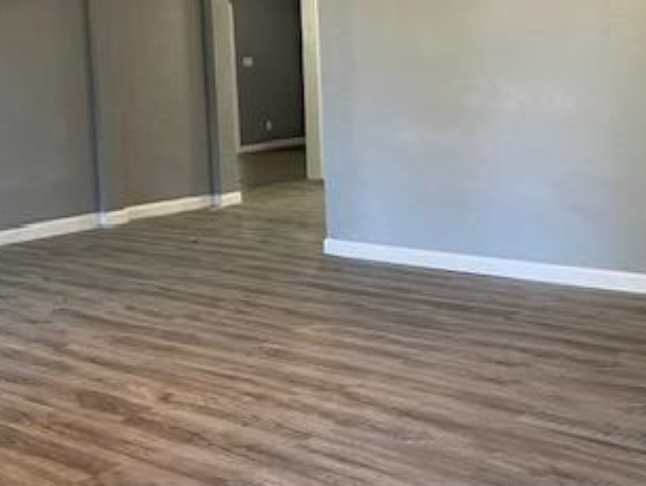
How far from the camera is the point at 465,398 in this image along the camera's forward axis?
390 centimetres

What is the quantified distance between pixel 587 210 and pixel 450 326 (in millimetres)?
1113

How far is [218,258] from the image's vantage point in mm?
6668

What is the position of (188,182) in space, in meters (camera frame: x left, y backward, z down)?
(1.14, -8.69, -0.51)

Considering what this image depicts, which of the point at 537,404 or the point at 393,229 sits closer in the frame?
the point at 537,404

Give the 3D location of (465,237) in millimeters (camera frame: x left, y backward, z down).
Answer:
(-824, -5944, -35)

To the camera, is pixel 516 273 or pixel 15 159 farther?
pixel 15 159

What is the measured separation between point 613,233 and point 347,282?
149 cm

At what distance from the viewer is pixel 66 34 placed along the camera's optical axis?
25.1ft

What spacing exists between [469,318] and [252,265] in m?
1.85

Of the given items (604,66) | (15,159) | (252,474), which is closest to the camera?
(252,474)

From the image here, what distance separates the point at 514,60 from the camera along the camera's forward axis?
555 centimetres

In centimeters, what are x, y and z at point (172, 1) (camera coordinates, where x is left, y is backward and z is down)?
(125, -835, -201)

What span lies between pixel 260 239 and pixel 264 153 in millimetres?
5854

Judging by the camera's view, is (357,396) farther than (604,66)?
No

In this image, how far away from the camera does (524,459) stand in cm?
333

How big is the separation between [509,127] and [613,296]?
3.53 feet

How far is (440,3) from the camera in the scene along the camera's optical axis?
19.0 ft

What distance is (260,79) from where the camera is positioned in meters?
13.6

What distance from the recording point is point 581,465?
10.7 ft

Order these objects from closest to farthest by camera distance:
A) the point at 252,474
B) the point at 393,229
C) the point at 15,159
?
the point at 252,474, the point at 393,229, the point at 15,159

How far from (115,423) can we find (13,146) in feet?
13.6

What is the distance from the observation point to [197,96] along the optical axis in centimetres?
862
